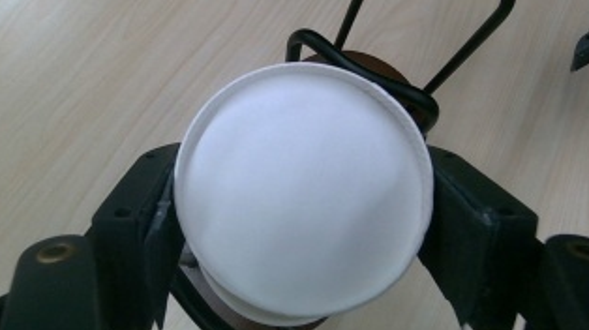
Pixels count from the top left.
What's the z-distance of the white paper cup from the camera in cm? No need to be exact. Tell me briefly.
The distance from the camera to the white paper cup is 8 centimeters.
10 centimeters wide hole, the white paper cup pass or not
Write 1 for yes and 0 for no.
1
